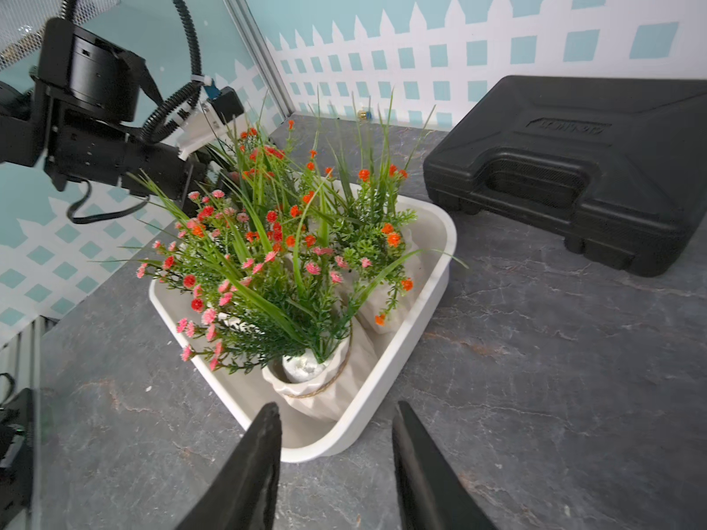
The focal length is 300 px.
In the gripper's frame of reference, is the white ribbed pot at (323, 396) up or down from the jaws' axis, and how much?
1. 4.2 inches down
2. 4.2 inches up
1
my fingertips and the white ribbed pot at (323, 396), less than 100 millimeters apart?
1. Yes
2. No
2
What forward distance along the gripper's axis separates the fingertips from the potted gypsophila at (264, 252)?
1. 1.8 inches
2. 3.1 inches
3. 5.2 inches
3
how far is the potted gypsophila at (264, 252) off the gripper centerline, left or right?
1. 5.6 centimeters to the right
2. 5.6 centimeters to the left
2
